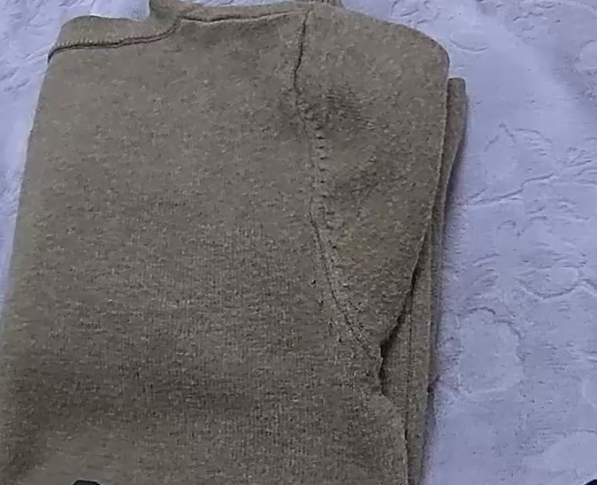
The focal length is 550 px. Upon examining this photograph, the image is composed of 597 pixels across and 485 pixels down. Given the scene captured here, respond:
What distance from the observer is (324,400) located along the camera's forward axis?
195mm

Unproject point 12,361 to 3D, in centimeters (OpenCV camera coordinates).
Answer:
(-13.2, 4.9, 21.9)

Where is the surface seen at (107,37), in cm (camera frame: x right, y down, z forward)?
(-11.7, -12.8, 30.3)

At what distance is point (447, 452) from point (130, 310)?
14.6 cm

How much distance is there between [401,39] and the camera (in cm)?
23.6

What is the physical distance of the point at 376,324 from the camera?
0.645 ft

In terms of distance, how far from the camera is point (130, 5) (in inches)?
12.66

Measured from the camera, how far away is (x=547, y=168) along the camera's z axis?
9.15 inches

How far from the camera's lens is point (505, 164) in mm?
237

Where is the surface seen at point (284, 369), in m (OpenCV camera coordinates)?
(-0.006, 0.048, 0.204)

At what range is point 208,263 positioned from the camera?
0.745ft

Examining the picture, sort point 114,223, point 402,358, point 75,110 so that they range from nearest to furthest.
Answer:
point 402,358, point 114,223, point 75,110

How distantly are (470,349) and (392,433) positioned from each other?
5.2cm

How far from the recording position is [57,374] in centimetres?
22.0

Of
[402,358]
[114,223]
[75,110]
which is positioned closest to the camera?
[402,358]

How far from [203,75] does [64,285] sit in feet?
0.413

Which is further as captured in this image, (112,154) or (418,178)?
(112,154)

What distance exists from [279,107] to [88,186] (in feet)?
0.324

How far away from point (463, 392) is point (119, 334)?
0.483 ft

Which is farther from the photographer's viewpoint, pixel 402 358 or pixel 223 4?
pixel 223 4

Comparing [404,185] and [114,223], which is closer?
[404,185]

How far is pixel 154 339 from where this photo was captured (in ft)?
0.723

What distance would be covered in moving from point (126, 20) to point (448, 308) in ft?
0.826
